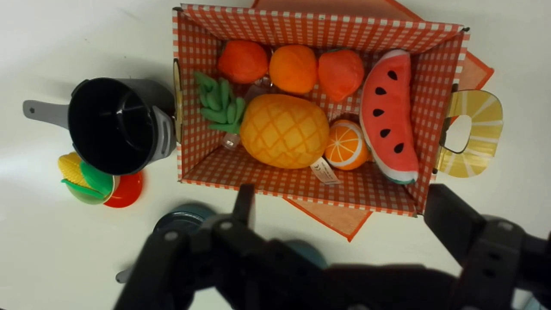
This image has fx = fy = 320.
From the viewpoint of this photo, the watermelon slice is 320 millimeters away.
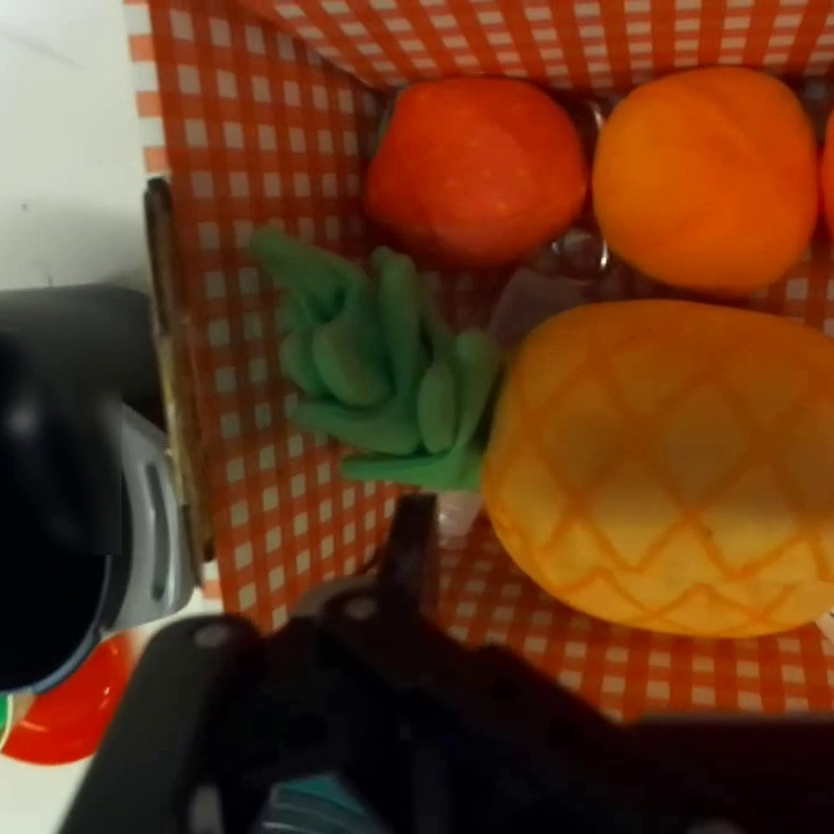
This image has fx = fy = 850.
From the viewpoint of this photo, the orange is 195 millimeters away.
